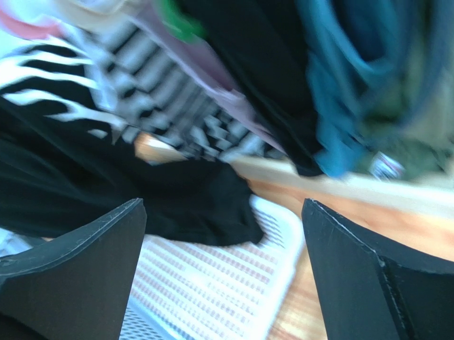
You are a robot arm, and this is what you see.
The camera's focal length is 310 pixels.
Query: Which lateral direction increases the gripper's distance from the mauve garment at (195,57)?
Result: right
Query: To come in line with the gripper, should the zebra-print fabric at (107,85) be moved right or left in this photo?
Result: right
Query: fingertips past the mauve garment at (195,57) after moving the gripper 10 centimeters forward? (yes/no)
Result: No.
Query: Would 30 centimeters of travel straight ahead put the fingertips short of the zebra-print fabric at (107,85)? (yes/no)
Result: No.
